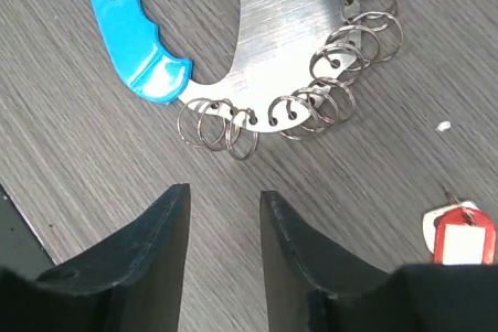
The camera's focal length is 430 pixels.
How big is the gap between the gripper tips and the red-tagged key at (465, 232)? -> 100 mm.
